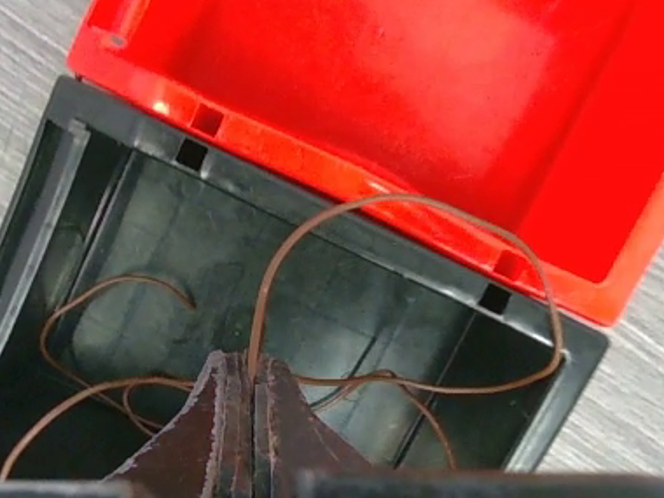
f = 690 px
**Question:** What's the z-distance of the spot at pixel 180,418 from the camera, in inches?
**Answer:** Somewhere near 4.1in.

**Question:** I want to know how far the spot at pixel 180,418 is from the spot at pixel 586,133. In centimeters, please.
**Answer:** Approximately 19.1cm.

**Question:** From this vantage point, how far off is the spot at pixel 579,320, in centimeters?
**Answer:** Around 18.9cm.

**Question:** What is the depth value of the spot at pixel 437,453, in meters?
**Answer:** It's 0.240m away.

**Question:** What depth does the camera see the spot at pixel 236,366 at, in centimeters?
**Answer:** Roughly 13.8cm.

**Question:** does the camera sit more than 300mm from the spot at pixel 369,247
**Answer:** No.

